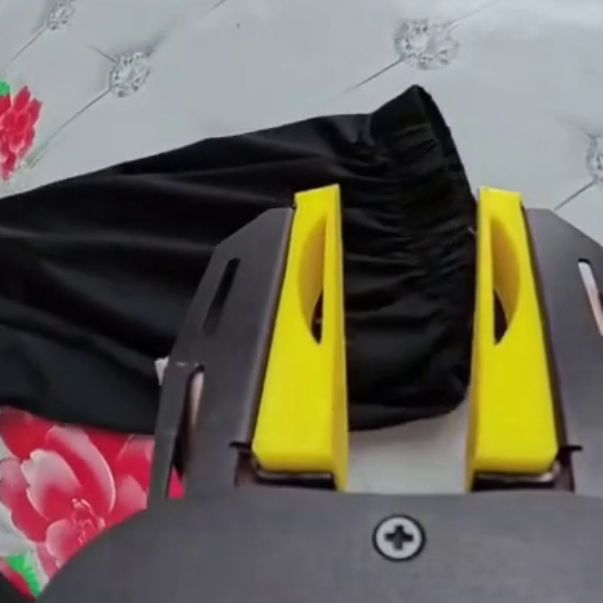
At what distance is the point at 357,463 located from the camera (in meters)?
0.22

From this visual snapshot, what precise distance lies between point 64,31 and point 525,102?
0.37 meters

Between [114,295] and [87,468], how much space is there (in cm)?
11.9

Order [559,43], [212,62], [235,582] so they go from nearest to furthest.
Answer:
[235,582]
[559,43]
[212,62]

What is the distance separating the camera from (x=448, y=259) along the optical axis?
0.21m

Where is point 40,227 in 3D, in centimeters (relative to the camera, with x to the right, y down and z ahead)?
(-18.6, -4.3, 28.1)

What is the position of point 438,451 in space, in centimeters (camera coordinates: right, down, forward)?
(6.5, 7.7, 20.8)

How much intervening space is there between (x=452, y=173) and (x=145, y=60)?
226 mm

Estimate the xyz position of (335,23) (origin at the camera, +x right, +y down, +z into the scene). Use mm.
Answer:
(16, -167, 227)

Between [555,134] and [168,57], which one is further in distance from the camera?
[168,57]

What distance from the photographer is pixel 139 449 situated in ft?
0.84

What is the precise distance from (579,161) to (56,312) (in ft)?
1.09

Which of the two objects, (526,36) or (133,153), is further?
(133,153)

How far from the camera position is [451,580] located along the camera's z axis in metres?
0.05

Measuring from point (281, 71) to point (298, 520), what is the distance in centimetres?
24.5

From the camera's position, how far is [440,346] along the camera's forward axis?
0.675 feet

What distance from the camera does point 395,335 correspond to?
213mm

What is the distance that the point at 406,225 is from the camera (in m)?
0.21

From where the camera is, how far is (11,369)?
0.939ft

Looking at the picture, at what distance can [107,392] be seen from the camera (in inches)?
10.36

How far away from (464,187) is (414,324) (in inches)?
2.89

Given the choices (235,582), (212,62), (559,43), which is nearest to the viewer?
(235,582)

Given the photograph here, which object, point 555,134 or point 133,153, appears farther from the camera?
point 133,153
